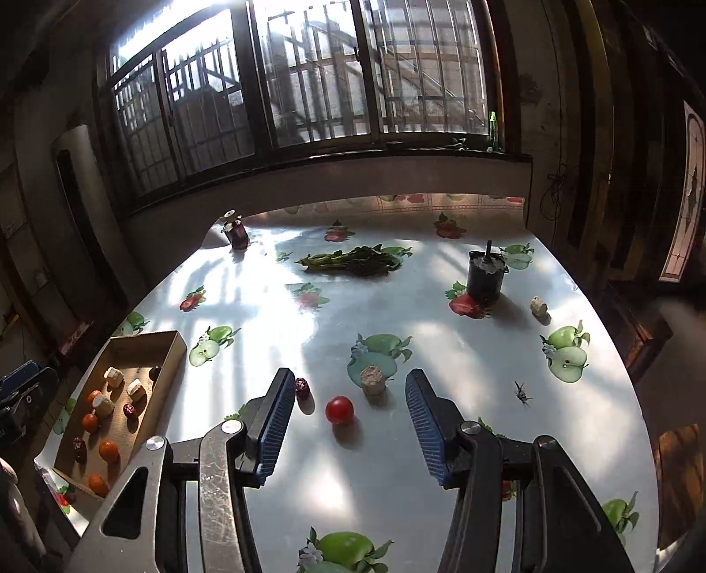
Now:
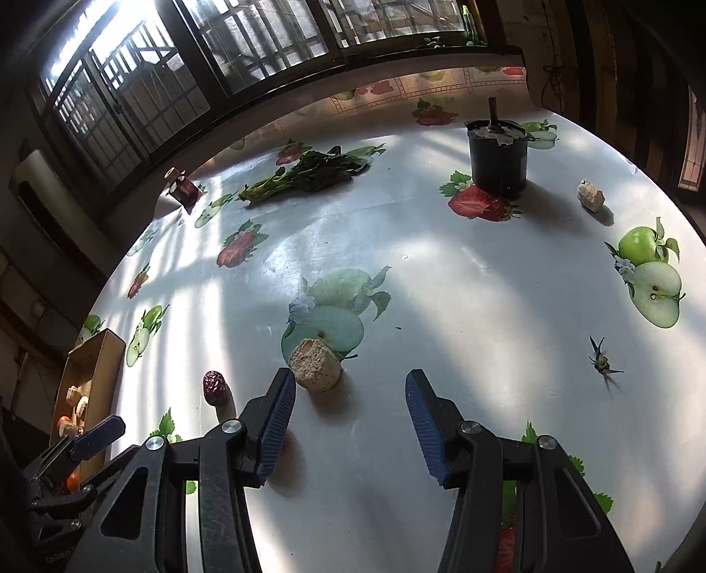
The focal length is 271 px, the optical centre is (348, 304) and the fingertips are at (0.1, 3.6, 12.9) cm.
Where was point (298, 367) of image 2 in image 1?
[366, 379]
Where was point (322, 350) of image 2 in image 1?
[380, 371]
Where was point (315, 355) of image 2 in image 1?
[376, 374]
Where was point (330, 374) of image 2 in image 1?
[382, 384]
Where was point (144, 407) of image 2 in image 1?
[219, 399]
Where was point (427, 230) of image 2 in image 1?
[435, 318]
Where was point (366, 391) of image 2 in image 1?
[398, 398]
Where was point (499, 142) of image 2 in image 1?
[486, 271]
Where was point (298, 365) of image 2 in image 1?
[366, 378]
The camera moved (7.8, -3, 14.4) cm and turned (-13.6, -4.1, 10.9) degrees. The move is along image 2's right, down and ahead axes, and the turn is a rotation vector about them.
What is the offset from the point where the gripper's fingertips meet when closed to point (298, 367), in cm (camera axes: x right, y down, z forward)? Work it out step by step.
In image 1: (366, 379)
Lens distortion: small
Corrected for the turn = (366, 379) rotated by (13.6, 4.1, -10.9) degrees = (392, 307)
Disparity in x = 392 − 298 = 94 px
Pixels from centre = 392 − 348 = 44 px
Depth = (focal length × move right − pixels from centre × move ahead) / disparity = (271 × 7.8 − 44 × 14.4) / 94 = (2113.8 − 633.6) / 94 = 1480.2 / 94 = 15.7 cm
Right of the camera ≈ -3.0 cm
Down from the camera ≈ 3.8 cm
From the fingertips = (right, down, depth) − fingertips = (-3.0, 3.8, 15.7) − (0.1, 3.6, 12.9) = (-3.1, 0.2, 2.8) cm
Between the fingers? no
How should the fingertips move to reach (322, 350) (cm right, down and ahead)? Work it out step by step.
In image 1: (380, 371)
Lens distortion: small
Corrected for the turn = (380, 371) rotated by (13.6, 4.1, -10.9) degrees = (405, 297)
Disparity in x = 405 − 322 = 83 px
Pixels from centre = 405 − 348 = 57 px
Depth = (focal length × move right − pixels from centre × move ahead) / disparity = (271 × 7.8 − 57 × 14.4) / 83 = (2113.8 − 820.8) / 83 = 1293 / 83 = 15.6 cm
Right of the camera = (x − centre x) × depth / focal length = (322 − 348) × 15.6 / 271 = -1.5 cm
Down from the camera = (y − centre y) × depth / focal length = (350 − 304) × 15.6 / 271 = 2.6 cm
From the fingertips = (right, down, depth) − fingertips = (-1.5, 2.6, 15.6) − (0.1, 3.6, 12.9) = (-1.6, -1.0, 2.7) cm
Between the fingers? no
